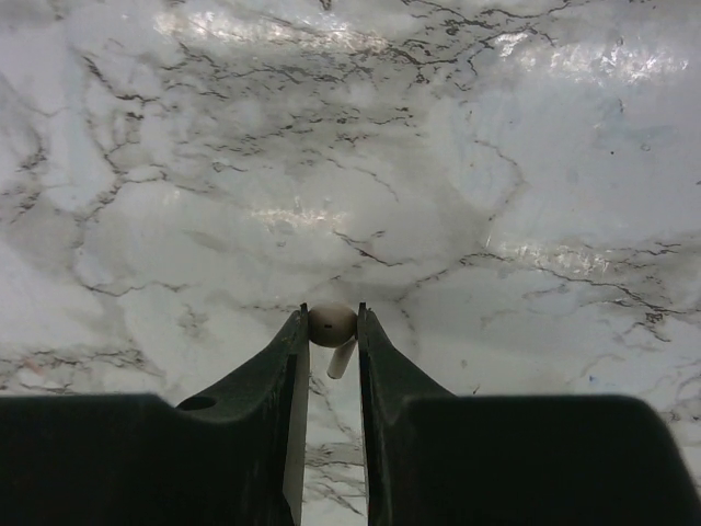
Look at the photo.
0.3 m: is the spot at x=663, y=144 farther than that from the camera? True or false?
False

What's the distance from my viewpoint to the spot at x=527, y=76? Measure in metres. Number only.
0.134

What's the as-the-crow-flies distance from the spot at x=264, y=273 to the spot at x=527, y=76? Measure in metres. Number only.
0.119

Please report the distance between the lens and the spot at x=245, y=408. Measure in metres. Number only.
0.070

Range to the spot at x=659, y=344? Measure in metres. Number only.
0.158

Which sits further from the lens, the spot at x=389, y=90 or the spot at x=264, y=273?
spot at x=264, y=273

